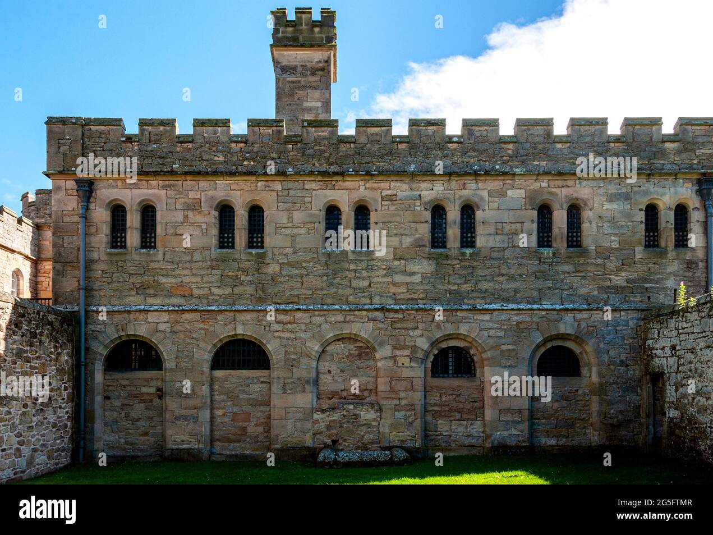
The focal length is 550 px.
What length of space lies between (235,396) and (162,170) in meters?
6.49

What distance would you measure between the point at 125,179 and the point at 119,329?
4113 mm

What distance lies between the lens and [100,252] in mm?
14981

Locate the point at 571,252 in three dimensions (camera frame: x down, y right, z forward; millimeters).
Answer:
(-417, 5920, 15104)

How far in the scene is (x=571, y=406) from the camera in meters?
14.8

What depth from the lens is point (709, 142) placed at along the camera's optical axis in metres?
15.4

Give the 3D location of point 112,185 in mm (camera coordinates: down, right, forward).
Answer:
(-2264, -6745, 15161)

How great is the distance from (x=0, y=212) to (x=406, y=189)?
17064 mm

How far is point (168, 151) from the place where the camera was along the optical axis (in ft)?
50.1

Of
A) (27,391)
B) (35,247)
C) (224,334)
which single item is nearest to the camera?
(27,391)

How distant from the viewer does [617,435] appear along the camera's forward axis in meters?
14.6

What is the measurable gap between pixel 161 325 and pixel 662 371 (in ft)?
42.6

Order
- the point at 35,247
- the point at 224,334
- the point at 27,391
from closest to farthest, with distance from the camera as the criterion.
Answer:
the point at 27,391
the point at 224,334
the point at 35,247

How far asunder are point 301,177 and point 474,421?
26.6ft

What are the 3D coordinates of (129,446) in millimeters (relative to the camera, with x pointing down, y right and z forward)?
(4733, -6031, 14560)

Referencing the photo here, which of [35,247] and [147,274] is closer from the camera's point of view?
[147,274]

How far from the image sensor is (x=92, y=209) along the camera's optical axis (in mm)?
15090

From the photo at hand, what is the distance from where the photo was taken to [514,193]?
601 inches

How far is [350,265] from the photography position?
1502 centimetres

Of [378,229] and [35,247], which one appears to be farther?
[35,247]

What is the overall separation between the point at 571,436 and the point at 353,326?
6.52 m

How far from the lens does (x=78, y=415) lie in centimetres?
1437

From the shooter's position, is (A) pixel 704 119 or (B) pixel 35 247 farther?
(B) pixel 35 247
